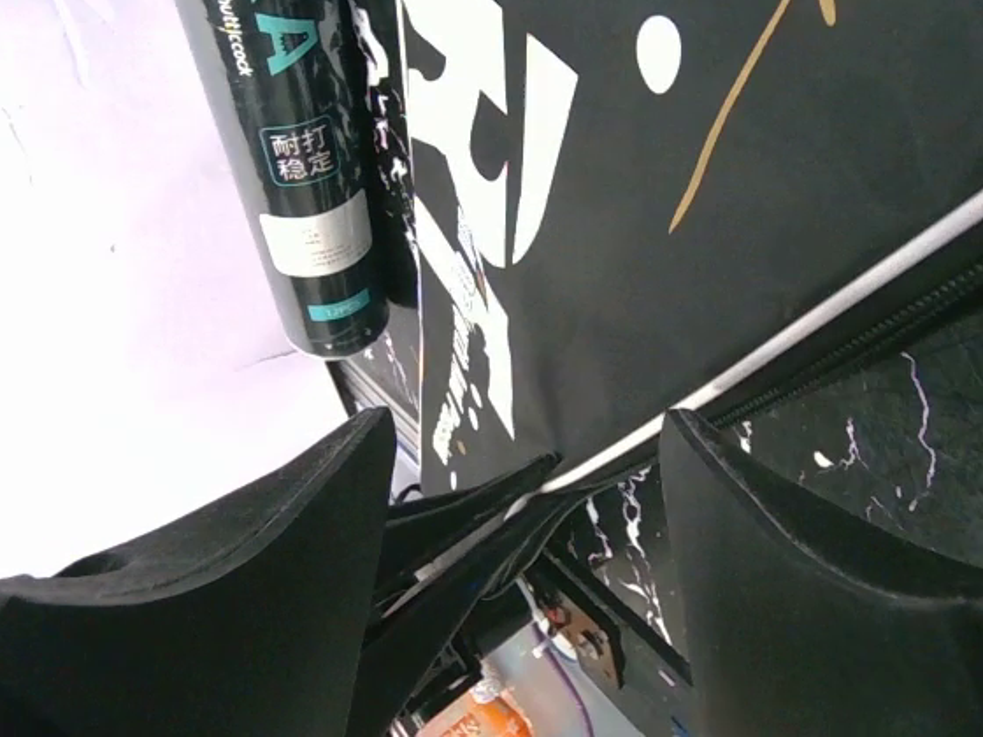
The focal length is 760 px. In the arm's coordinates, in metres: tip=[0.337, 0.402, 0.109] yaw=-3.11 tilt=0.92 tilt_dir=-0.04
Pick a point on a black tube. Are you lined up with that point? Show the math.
Black tube: pixel (290, 106)
Spot straight below the gripper: (748, 289)
Offset right in the image ≈ -0.233 m
Offset up in the image ≈ -0.053 m, after correcting for the viewing angle (in raw pixels, the point is above the landing spot)
Image right, in the arm's axes = (cos(yaw), sin(yaw)) = (cos(-3.11), sin(-3.11)) = (-1.000, -0.032)
Image up, in the arm's axes = (-sin(yaw), cos(yaw)) = (0.032, -1.000)
Move = offset right · image right + offset up · image up = -0.233 · (-1.000, -0.032) + (-0.053) · (0.032, -1.000) = (0.231, 0.060) m
Goal = tip + move = (0.337, 0.402) + (0.231, 0.060) = (0.568, 0.462) m
Distance to move = √(0.231² + 0.060²) = 0.239 m
Lined up (within 0.02 m)? 0.239 ≥ 0.02, so no
